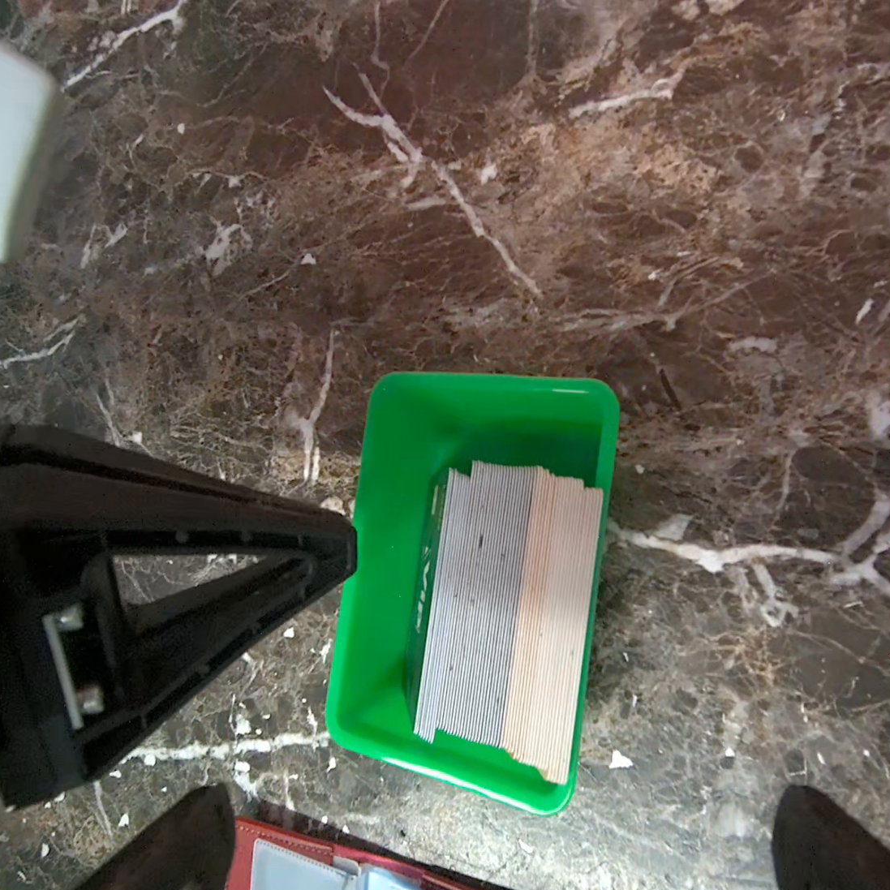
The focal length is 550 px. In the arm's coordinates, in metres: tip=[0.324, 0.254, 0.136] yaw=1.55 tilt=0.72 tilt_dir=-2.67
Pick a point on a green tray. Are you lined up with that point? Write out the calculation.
Green tray: pixel (442, 420)
Spot straight below the gripper: (618, 695)
Gap right in the picture ≈ -0.064 m
Gap up in the picture ≈ 0.102 m
Picture right, in the arm's axes = (cos(yaw), sin(yaw)) = (cos(1.55), sin(1.55)) = (0.021, 1.000)
Picture up, in the arm's axes = (-sin(yaw), cos(yaw)) = (-1.000, 0.021)
Move = gap right · picture right + gap up · picture up = -0.064 · (0.021, 1.000) + 0.102 · (-1.000, 0.021) = (-0.103, -0.062) m
Goal = tip + move = (0.324, 0.254) + (-0.103, -0.062) = (0.221, 0.192) m
Length of the move = √((-0.103)² + (-0.062)²) = 0.120 m
Lined up (within 0.02 m)? 0.120 ≥ 0.02, so no
